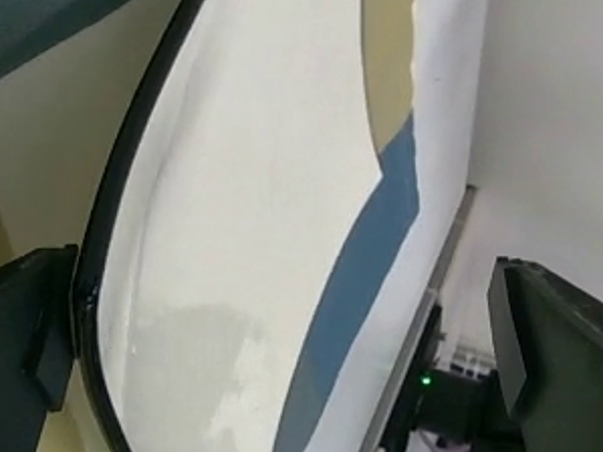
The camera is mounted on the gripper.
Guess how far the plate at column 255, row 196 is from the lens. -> 26.9 cm.
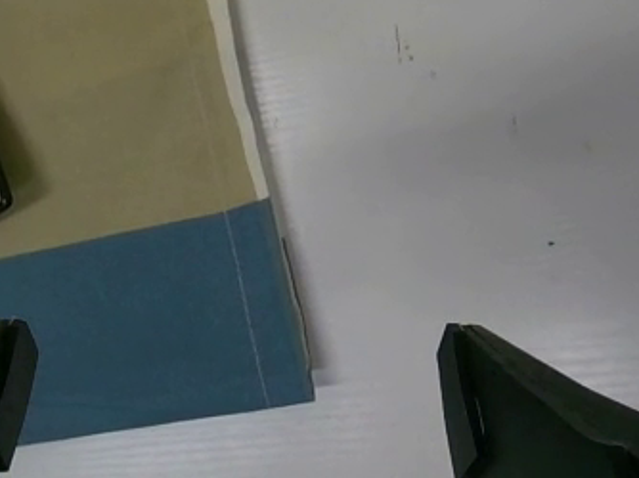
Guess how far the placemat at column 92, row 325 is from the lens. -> 32.6 cm.
